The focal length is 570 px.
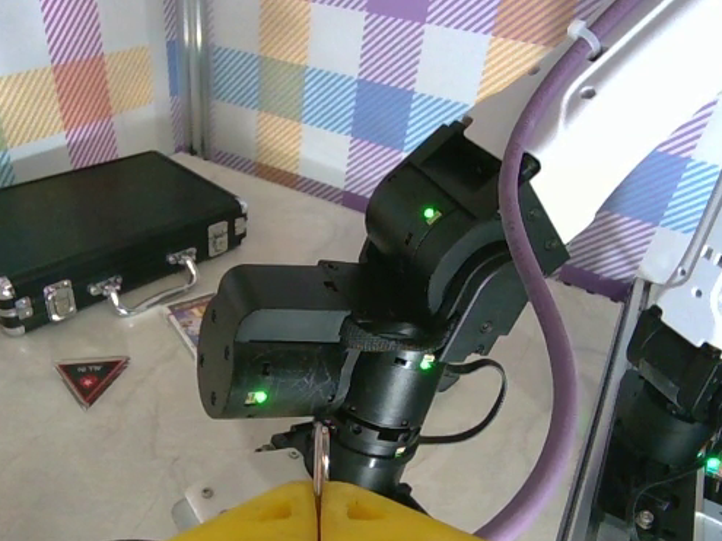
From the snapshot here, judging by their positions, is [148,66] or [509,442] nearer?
[509,442]

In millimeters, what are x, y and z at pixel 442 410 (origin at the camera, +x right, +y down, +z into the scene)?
(74, 129, 528)

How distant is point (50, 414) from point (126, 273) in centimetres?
17.7

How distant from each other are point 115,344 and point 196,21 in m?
0.586

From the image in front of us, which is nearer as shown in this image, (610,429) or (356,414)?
(356,414)

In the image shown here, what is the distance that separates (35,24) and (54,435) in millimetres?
529

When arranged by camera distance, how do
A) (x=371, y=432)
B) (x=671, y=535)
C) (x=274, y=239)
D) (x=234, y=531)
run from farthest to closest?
(x=274, y=239), (x=671, y=535), (x=371, y=432), (x=234, y=531)

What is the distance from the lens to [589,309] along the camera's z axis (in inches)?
27.68

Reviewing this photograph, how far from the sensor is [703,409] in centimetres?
43.9

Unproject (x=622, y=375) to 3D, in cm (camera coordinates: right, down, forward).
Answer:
(26.8, 10.9, 60.6)

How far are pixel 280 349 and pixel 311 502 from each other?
0.167 meters

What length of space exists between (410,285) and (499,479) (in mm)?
279

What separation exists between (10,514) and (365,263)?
318mm

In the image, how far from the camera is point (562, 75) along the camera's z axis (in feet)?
0.843

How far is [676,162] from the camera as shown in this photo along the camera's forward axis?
2.314 ft

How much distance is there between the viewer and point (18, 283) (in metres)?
0.500

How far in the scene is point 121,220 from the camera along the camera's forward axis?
60.6cm

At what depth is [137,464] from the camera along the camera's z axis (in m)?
0.431

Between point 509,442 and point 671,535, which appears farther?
point 509,442

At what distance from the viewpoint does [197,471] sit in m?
0.433

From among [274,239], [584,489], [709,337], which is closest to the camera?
[709,337]

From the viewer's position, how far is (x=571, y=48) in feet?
0.855

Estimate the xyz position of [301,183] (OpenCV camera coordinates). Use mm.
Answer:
(-102, -147, 974)
